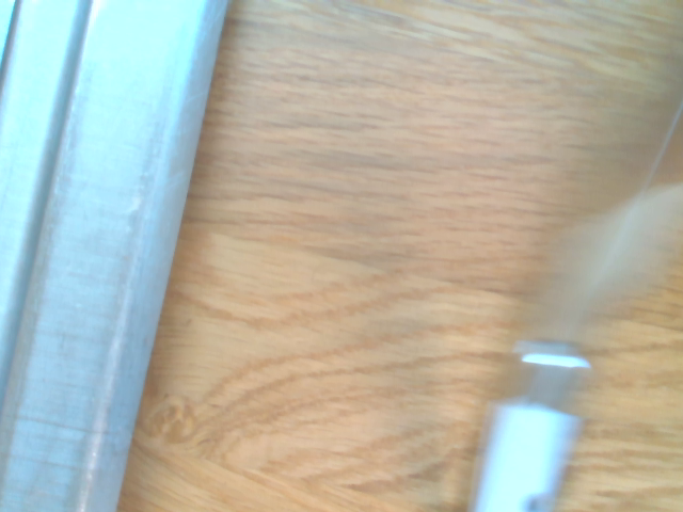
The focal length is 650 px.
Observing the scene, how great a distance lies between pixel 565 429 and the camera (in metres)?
0.140

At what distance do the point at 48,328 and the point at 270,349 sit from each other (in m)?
0.044

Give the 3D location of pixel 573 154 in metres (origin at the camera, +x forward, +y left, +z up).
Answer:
(0.138, -0.049, 0.020)

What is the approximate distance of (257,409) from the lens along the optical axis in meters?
0.139

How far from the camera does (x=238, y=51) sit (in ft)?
0.448

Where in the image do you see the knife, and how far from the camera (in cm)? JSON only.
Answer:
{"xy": [534, 427], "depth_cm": 13.9}

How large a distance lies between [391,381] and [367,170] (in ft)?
0.150

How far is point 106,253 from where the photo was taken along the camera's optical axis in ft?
0.411

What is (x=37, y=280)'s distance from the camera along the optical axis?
124 millimetres

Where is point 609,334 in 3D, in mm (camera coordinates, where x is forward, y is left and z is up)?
(140, -57, -18)

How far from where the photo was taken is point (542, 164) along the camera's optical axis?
5.45 inches

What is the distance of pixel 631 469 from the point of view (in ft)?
0.461

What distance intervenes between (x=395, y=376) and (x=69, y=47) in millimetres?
93

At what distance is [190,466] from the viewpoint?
139mm

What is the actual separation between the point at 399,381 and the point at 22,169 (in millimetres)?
87
